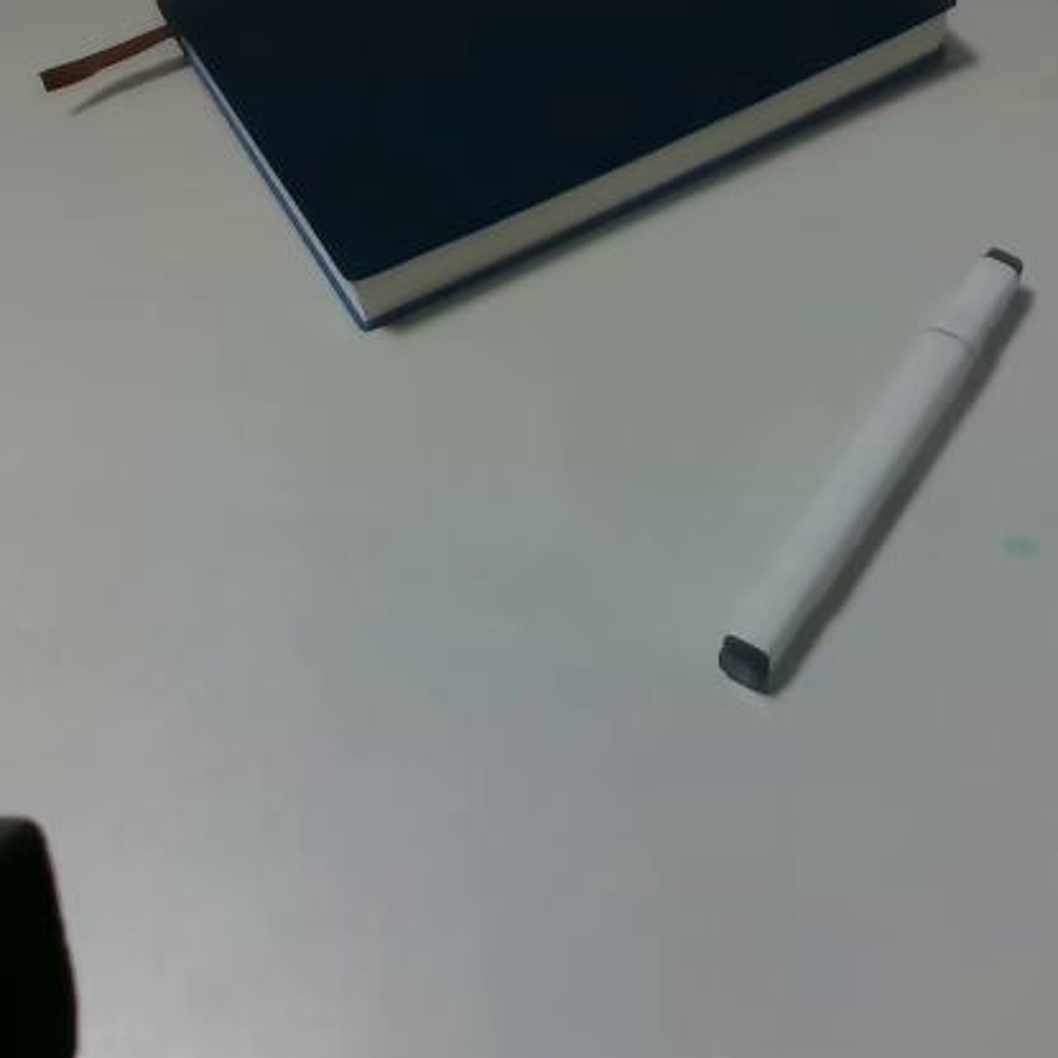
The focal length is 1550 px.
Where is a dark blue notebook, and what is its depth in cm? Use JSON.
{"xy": [544, 80], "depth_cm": 48.7}
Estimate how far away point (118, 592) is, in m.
0.41
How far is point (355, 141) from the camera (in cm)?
47.5
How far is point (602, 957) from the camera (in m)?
0.36
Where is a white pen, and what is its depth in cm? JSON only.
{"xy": [875, 467], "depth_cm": 41.8}
